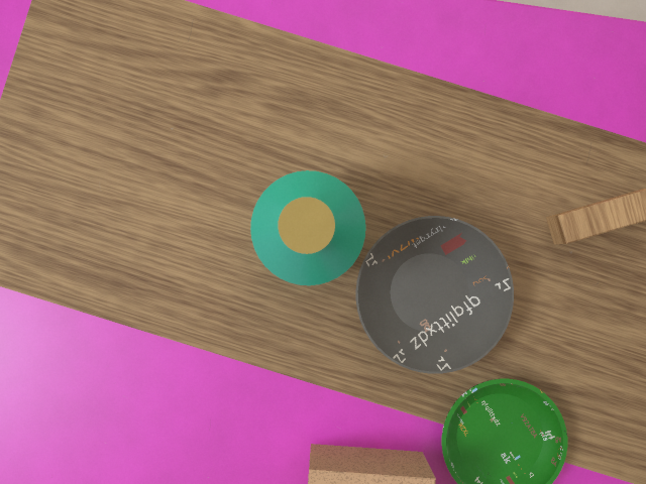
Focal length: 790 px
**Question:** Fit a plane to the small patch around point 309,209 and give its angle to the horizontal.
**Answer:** 0°

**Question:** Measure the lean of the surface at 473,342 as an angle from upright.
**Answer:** 42°

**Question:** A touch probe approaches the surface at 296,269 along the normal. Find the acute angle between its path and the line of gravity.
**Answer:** 55°

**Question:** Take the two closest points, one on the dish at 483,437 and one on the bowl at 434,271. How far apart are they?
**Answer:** 0.9 inches

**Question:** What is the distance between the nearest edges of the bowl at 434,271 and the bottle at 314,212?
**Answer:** 0.3 inches

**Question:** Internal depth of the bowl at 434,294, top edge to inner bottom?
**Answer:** 1.0 inches

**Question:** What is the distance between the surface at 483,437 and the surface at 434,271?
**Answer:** 4.8 inches

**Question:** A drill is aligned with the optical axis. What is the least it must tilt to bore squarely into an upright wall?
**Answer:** 89°

